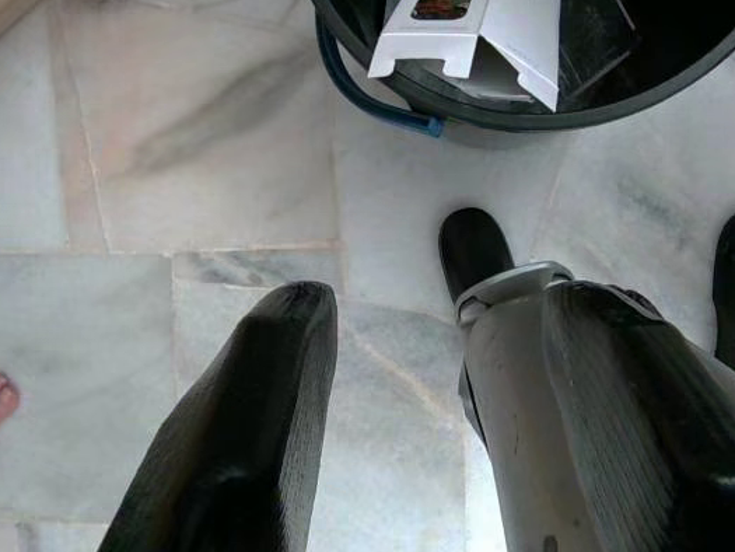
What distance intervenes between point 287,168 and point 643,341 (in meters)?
0.609

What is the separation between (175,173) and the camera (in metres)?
0.671

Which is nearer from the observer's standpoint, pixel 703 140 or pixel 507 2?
pixel 507 2

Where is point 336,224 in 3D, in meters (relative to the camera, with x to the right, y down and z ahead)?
(-0.035, -0.059, 0.647)

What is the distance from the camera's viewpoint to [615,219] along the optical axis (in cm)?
60.2

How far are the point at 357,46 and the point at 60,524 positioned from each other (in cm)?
69.0

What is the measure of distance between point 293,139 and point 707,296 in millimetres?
492

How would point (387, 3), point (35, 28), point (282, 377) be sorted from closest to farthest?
1. point (282, 377)
2. point (387, 3)
3. point (35, 28)

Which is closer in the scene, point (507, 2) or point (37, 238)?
point (507, 2)

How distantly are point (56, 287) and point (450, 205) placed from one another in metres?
0.481

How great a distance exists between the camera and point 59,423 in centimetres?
71.1

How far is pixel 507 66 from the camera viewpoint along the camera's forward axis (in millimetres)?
349

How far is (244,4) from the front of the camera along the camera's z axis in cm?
65.1

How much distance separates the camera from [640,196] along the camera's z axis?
1.956 feet

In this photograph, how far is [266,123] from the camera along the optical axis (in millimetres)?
654

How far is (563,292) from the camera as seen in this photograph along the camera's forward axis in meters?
0.095

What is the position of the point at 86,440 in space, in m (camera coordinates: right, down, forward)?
(-0.340, 0.199, 0.707)

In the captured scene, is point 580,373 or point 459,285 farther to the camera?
point 459,285

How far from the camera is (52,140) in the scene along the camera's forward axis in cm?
69.0

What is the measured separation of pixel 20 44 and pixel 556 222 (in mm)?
663

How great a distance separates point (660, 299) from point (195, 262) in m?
0.527

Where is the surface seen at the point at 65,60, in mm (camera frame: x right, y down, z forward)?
(-359, -256, 682)

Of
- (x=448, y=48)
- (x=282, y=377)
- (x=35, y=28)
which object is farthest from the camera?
(x=35, y=28)
